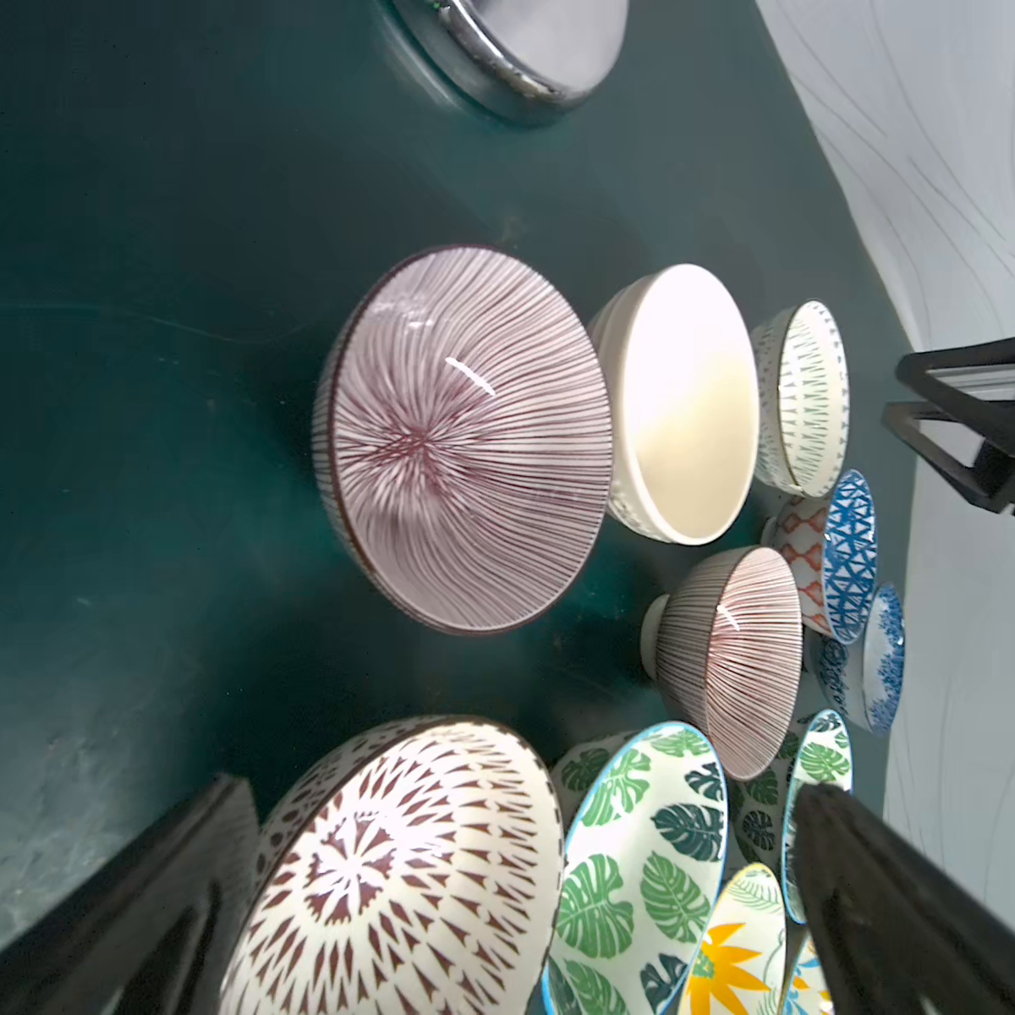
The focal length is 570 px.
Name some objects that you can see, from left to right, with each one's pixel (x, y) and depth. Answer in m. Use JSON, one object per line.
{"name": "brown starburst patterned bowl", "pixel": [417, 865], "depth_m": 0.201}
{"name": "brown starburst patterned bowl", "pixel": [463, 444], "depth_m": 0.219}
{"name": "round silver metal object", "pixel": [523, 60], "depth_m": 0.225}
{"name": "white green patterned bowl", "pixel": [575, 772], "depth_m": 0.228}
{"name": "green leaf patterned bowl", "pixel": [646, 843], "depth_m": 0.283}
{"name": "purple striped bowl", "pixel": [724, 650], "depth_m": 0.321}
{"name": "white green patterned bowl", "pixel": [737, 968], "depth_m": 0.332}
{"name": "blue white bowl", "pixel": [829, 545], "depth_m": 0.375}
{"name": "white green patterned bowl", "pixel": [864, 679], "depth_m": 0.426}

